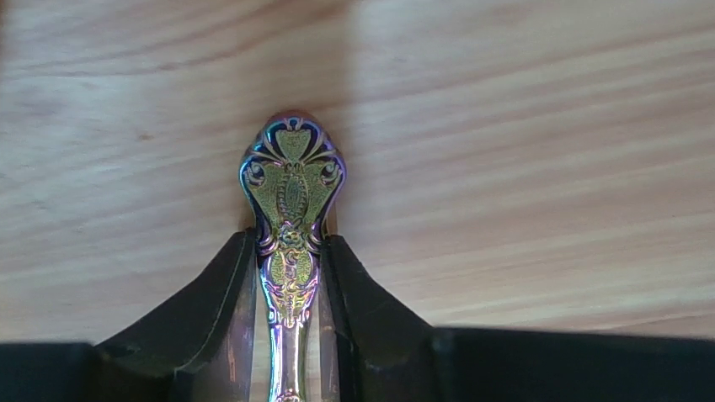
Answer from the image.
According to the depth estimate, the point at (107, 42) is 11 cm from the camera.
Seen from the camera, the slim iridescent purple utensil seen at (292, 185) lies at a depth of 14 cm.
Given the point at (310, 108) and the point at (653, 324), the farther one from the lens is the point at (653, 324).
